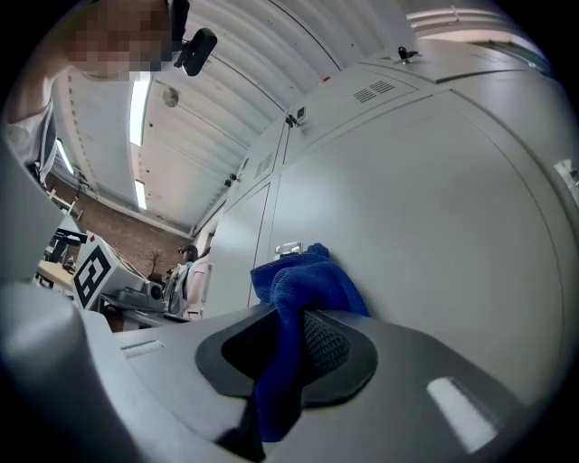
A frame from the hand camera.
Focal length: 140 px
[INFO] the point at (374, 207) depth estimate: 0.10m
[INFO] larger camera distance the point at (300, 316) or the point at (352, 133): the point at (352, 133)
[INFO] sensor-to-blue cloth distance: 0.09m
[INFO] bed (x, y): not in this picture
